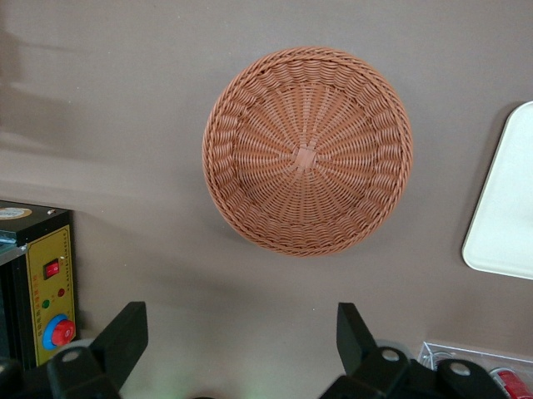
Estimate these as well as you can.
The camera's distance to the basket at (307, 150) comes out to 490 millimetres.
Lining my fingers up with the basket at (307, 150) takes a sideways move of 73 millimetres right.
